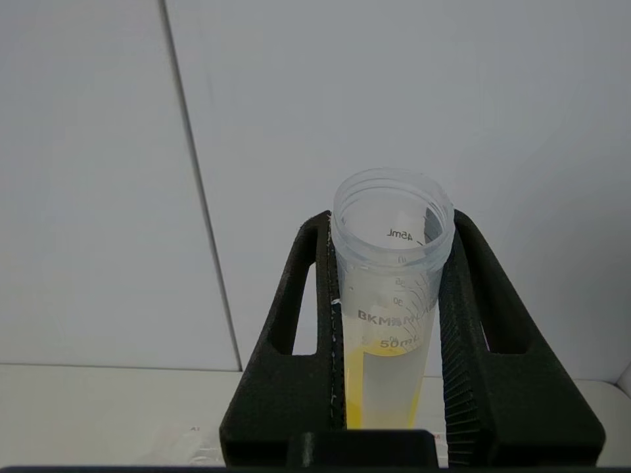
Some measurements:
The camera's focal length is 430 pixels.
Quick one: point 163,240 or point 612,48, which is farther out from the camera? Point 163,240.
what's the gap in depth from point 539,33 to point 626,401 About 16.8 centimeters.
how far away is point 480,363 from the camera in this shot About 7.7 centimeters.
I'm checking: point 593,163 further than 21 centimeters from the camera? Yep.
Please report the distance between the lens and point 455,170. About 29.0 centimeters.
